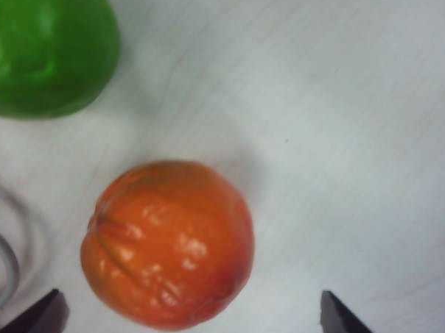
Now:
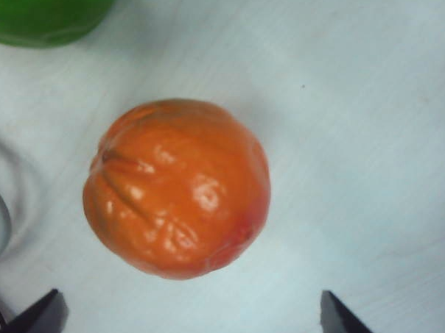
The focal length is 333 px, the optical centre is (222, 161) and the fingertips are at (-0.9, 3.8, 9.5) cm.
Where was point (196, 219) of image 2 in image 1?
[179, 278]
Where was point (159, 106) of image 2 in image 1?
[149, 170]
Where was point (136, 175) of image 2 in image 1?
[125, 238]
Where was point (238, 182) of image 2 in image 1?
[218, 242]
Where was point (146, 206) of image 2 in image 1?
[134, 266]
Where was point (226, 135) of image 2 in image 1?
[208, 197]
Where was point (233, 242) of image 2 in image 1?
[216, 298]
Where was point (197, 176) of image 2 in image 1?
[181, 237]
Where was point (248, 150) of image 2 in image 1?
[229, 209]
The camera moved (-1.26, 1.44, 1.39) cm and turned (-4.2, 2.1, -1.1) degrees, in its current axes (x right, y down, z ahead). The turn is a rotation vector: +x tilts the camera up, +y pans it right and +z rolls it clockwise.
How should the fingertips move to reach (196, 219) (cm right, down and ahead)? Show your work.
In image 1: (179, 278)
Lens distortion: small
Corrected for the turn = (179, 278) rotated by (4.2, -2.1, 1.1) degrees = (166, 251)
Disparity in y = 251 - 219 = 32 px
Pixels from centre = 251 - 161 = 90 px
Depth = (focal length × move down - pixels from centre × move ahead) / disparity = (333 × 1.44 - 90 × 1.39) / 32 = (479.52 - 125.1) / 32 = 354.42 / 32 = 11.1 cm
Right of the camera = (x - centre x) × depth / focal length = (196 - 222) × 11.1 / 333 = -0.9 cm
Down from the camera = (y - centre y) × depth / focal length = (219 - 161) × 11.1 / 333 = 1.9 cm
From the fingertips = (right, down, depth) - fingertips = (-0.9, 1.9, 11.1) - (-0.9, 3.8, 9.5) = (0.0, -1.9, 1.6) cm
Between the fingers? no
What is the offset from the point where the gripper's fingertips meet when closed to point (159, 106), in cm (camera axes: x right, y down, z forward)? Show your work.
In image 1: (149, 170)
Lens distortion: small
Corrected for the turn = (149, 170) rotated by (4.2, -2.1, 1.1) degrees = (136, 144)
Disparity in y = 144 - 106 = 38 px
Pixels from centre = 144 - 161 = -17 px
Depth = (focal length × move down - pixels from centre × move ahead) / disparity = (333 × 1.44 - (-17) × 1.39) / 38 = (479.52 - (-23.63)) / 38 = 503.15 / 38 = 13.2 cm
Right of the camera = (x - centre x) × depth / focal length = (159 - 222) × 13.2 / 333 = -2.5 cm
Down from the camera = (y - centre y) × depth / focal length = (106 - 161) × 13.2 / 333 = -2.2 cm
From the fingertips = (right, down, depth) - fingertips = (-2.5, -2.2, 13.2) - (-0.9, 3.8, 9.5) = (-1.6, -6.0, 3.7) cm
Between the fingers? no
